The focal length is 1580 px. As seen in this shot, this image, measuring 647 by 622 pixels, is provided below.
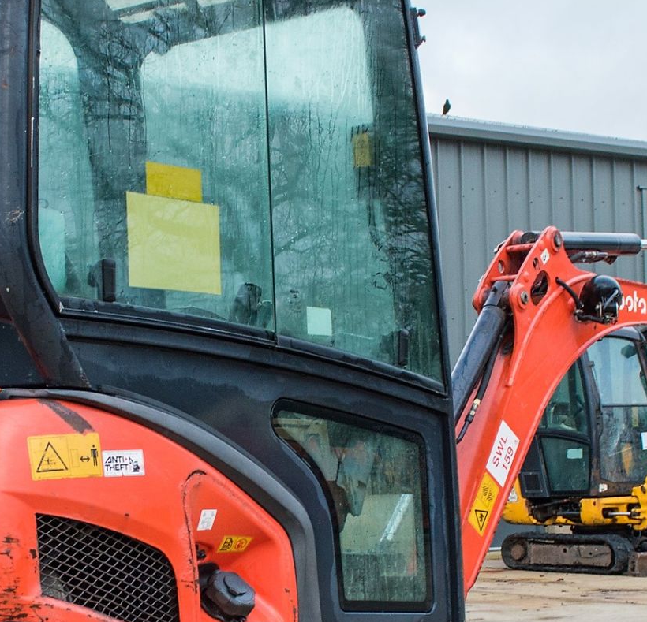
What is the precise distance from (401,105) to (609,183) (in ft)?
72.3

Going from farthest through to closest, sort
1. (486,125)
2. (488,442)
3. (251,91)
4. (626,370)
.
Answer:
(486,125) > (626,370) > (488,442) > (251,91)

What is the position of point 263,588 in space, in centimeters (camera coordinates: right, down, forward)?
(-14, 66, 373)

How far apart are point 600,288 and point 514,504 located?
14.2m

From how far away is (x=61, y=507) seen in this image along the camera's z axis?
3273 mm

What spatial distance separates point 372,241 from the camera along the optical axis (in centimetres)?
432

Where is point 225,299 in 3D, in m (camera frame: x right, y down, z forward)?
(-0.24, -0.03, 3.79)

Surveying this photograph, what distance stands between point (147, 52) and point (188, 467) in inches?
38.9

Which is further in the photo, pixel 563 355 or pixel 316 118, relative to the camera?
pixel 563 355

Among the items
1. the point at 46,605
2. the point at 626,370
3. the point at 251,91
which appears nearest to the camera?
the point at 46,605

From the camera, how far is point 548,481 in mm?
18915

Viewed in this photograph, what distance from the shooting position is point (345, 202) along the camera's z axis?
4.26 m

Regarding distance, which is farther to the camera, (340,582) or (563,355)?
(563,355)

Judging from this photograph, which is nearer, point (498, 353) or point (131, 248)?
point (131, 248)

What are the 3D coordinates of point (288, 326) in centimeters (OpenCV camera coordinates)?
(-9, 4, 396)

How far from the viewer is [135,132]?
12.0ft

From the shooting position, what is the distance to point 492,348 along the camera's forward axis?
17.8 ft

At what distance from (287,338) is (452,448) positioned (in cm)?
86

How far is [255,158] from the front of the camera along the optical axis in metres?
3.96

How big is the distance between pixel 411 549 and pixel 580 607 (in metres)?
10.5

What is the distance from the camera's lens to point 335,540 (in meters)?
4.04

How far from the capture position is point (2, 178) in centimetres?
329

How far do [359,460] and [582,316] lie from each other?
1.90 meters
